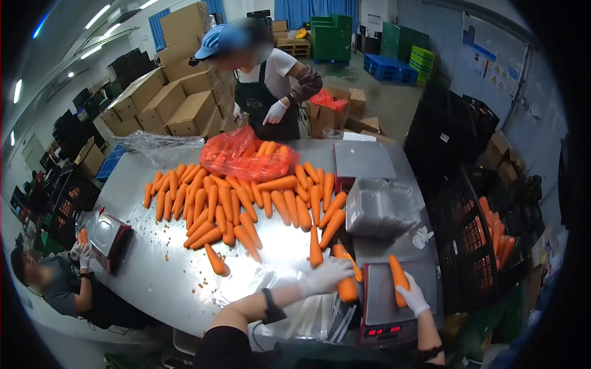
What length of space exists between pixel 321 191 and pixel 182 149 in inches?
37.56

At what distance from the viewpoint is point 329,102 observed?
1998mm

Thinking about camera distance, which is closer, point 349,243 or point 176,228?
point 349,243

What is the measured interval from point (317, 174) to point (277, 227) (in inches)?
12.36

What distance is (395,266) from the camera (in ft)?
1.616

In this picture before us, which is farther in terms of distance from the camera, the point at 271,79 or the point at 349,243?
the point at 271,79

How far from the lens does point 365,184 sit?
673 mm

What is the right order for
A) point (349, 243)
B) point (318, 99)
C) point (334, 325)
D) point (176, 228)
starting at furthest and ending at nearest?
point (318, 99) > point (176, 228) > point (349, 243) > point (334, 325)

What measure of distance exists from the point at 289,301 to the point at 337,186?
0.563m

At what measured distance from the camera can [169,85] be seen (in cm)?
126.3

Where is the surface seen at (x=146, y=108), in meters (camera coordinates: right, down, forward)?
(-1.020, -0.540, 1.032)

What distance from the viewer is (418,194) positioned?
84.2 centimetres

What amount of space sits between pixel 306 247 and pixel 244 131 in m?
0.659

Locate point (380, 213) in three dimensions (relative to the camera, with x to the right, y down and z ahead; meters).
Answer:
(0.349, 0.114, 0.626)

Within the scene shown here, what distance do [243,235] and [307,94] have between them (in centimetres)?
73.6

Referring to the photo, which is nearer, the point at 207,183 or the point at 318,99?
the point at 207,183

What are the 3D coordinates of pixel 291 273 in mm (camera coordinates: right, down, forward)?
(23, 344, 650)

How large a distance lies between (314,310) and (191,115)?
4.404 ft

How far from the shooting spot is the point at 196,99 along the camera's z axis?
1.279 metres

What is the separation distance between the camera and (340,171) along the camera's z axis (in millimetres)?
827

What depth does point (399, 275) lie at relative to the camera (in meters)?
0.466

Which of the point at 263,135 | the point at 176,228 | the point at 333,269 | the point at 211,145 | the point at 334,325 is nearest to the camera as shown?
the point at 333,269

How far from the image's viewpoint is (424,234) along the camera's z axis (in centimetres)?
67.7
